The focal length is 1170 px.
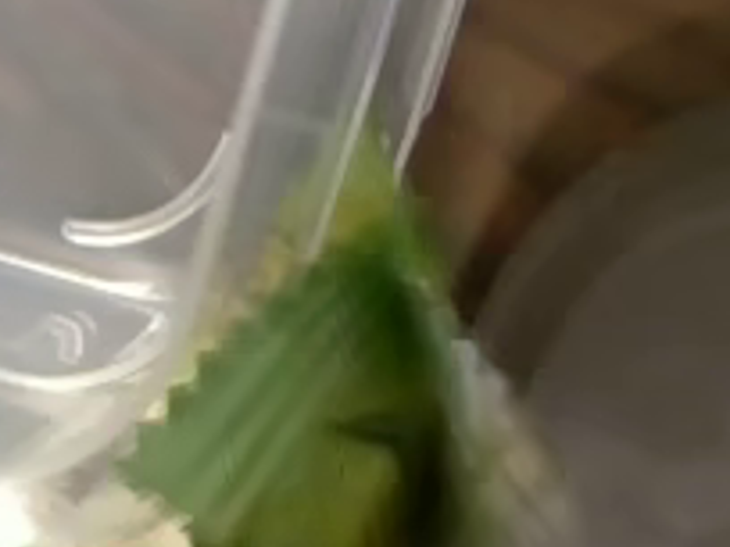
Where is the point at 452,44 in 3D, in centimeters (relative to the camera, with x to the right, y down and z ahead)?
(1.3, -3.5, 18.3)

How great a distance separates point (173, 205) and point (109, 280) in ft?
0.053

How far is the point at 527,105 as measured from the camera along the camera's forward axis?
0.603 ft

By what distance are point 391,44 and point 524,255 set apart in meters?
0.038

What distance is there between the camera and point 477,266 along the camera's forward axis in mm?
185

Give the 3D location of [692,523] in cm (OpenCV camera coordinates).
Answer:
(5.0, 3.9, 18.6)

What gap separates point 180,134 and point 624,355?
7.7cm

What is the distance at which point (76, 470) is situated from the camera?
18.5 cm

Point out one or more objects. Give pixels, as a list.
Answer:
- wrapper [316, 416]

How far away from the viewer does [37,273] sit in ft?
0.605

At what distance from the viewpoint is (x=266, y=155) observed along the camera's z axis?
0.182m

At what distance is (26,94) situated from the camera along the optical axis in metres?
0.182

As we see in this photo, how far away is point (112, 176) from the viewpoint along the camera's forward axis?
0.600 ft

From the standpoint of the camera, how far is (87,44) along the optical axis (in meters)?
0.181

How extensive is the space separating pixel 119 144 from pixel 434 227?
51 millimetres
